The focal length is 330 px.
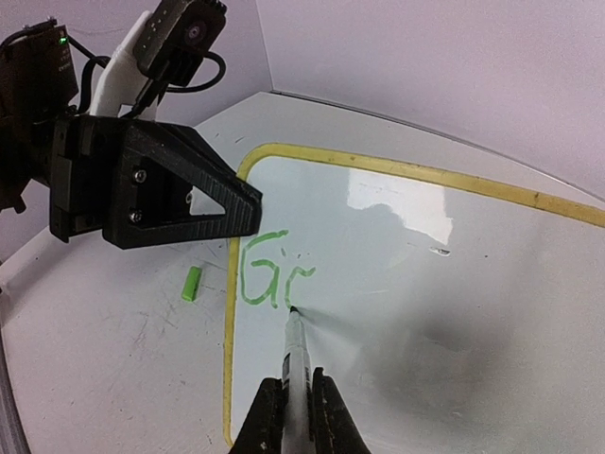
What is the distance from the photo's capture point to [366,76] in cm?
59.4

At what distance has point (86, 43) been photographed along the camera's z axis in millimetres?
438

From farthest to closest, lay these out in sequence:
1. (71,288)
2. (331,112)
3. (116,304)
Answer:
(331,112) → (71,288) → (116,304)

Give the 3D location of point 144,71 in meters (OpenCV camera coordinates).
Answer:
(-0.077, -0.079, 0.143)

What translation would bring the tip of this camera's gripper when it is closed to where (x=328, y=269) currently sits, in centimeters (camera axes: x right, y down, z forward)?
(1.2, -3.3, 3.9)

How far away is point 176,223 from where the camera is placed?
0.508 ft

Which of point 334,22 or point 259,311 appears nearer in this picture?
point 259,311

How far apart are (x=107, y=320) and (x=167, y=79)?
11.57 inches

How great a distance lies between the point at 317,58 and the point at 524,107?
1.438ft

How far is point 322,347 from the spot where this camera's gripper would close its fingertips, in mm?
48

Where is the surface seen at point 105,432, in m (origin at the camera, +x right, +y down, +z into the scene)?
(-0.177, 0.194, 0.229)

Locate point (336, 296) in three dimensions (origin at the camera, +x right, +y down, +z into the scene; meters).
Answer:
(0.017, 0.029, 0.133)

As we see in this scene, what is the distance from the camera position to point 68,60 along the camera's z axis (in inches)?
6.53

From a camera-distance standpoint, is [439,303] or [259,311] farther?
[259,311]

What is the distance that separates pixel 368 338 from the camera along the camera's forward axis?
0.129 metres

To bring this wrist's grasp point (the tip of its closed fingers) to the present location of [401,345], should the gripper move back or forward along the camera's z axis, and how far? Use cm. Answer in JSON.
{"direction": "forward", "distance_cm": 2.9}

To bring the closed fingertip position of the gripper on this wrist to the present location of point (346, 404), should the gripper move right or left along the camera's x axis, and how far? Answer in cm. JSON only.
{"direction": "right", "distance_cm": 2.3}

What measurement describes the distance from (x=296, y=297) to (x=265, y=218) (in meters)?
0.038

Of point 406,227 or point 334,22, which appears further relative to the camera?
point 334,22

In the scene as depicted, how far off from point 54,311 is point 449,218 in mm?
458

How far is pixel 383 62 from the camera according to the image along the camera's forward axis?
0.546 metres

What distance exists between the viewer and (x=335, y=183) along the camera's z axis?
0.410 ft

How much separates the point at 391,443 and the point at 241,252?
12.1 cm

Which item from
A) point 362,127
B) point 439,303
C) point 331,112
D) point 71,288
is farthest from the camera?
point 331,112

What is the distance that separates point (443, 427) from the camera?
0.387ft

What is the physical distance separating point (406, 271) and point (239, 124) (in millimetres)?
589

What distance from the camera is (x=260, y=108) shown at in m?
0.681
